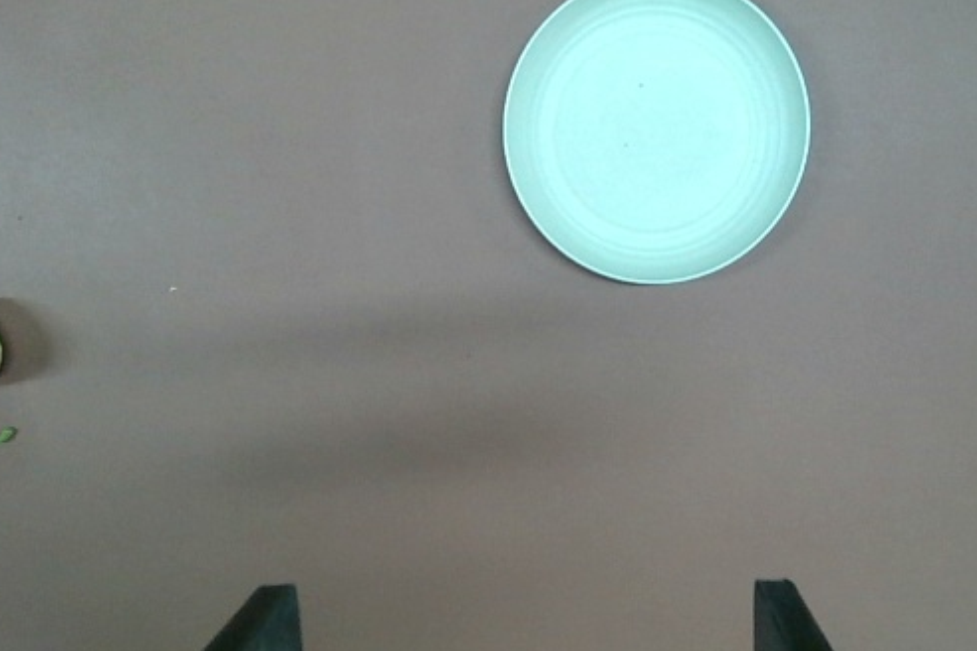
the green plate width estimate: 226 mm
